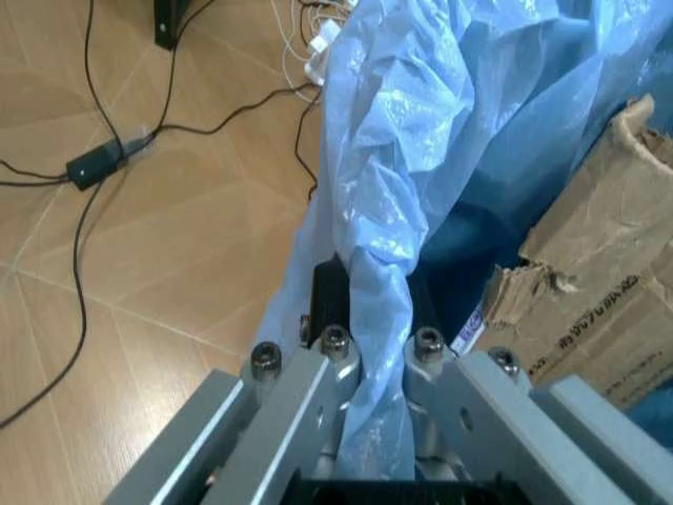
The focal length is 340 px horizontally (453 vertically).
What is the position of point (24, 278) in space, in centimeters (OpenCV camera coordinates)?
(-66.6, 3.8, 72.0)

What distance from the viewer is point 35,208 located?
77.3 centimetres

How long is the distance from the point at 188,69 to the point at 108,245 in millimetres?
511

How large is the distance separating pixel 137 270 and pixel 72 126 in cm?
35.2

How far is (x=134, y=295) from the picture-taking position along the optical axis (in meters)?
0.79

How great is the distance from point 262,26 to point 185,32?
28.7cm

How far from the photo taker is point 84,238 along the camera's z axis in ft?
2.59

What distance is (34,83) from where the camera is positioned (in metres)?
0.87

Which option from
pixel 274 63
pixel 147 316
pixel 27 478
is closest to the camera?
pixel 27 478

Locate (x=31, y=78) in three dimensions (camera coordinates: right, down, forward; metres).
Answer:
(-0.792, -0.342, 0.875)

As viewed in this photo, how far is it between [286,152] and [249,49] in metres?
0.35

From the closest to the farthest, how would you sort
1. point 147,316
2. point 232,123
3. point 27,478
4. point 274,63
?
point 27,478 → point 147,316 → point 232,123 → point 274,63

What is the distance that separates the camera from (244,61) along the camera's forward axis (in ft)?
3.88

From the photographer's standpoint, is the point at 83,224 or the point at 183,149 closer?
the point at 83,224

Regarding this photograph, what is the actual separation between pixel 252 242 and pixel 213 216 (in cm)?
11.8

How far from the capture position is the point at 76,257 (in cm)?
77.0

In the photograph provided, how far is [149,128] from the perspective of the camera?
3.120ft

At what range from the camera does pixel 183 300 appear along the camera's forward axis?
0.82 meters

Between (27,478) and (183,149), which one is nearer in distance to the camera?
(27,478)

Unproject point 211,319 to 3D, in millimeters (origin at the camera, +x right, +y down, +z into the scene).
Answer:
(-304, 119, 832)

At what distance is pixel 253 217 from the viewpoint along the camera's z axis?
0.98 meters

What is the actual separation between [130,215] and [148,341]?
254 millimetres

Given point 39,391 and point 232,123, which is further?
point 232,123
